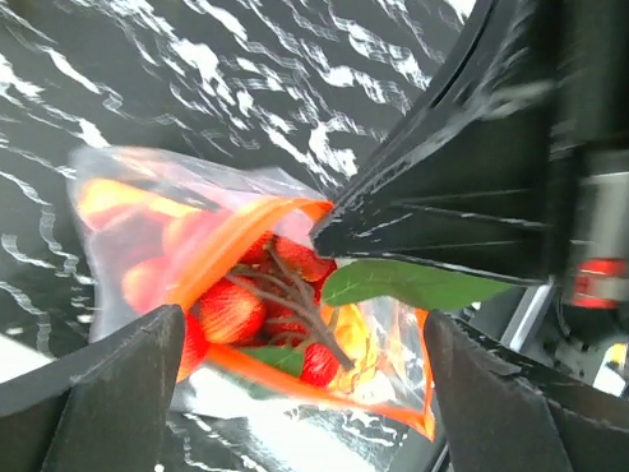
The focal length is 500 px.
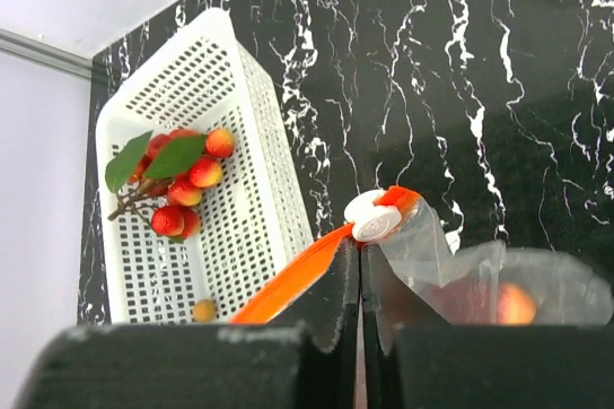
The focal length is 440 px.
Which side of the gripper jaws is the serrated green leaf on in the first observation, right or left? right
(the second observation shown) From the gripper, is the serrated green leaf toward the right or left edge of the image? left
